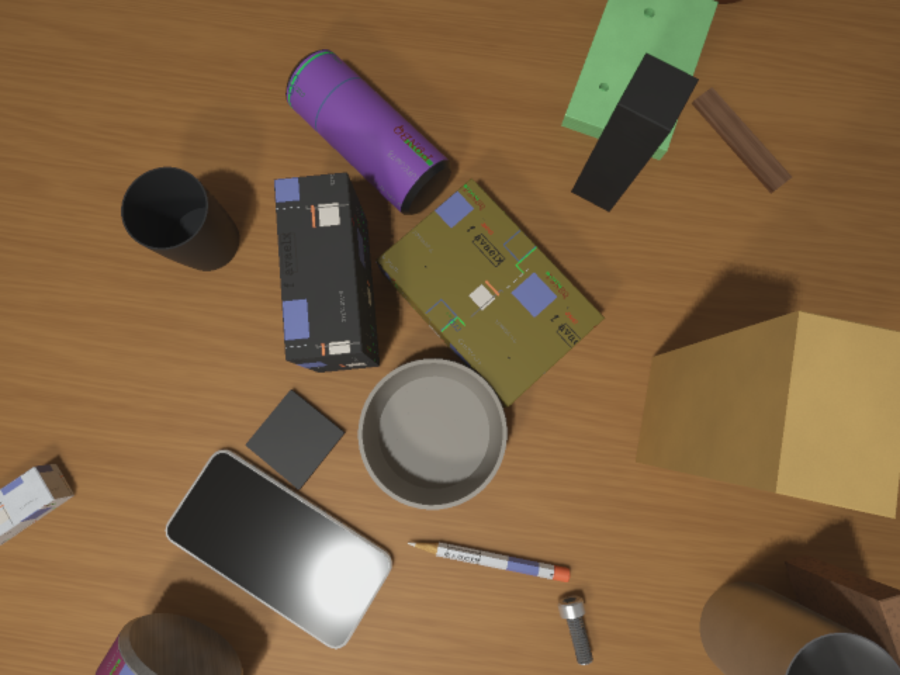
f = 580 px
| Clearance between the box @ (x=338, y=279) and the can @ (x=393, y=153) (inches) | 0.7 inches |
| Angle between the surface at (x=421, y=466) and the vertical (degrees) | 90 degrees |
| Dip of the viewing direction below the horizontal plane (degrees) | 82 degrees |
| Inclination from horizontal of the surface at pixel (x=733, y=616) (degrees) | 89 degrees |
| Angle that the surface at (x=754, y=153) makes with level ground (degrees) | 0 degrees |
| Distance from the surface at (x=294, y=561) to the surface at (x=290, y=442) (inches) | 3.4 inches |
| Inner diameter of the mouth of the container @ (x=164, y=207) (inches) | 2.2 inches |
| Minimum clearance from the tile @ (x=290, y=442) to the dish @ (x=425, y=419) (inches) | 0.8 inches |
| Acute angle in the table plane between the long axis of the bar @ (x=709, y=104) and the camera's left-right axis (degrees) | 53 degrees |
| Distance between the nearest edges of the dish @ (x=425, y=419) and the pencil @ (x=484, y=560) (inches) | 1.3 inches |
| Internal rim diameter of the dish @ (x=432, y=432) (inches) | 3.8 inches |
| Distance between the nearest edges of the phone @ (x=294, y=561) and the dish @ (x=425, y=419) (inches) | 1.7 inches |
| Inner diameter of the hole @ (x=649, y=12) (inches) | 0.4 inches |
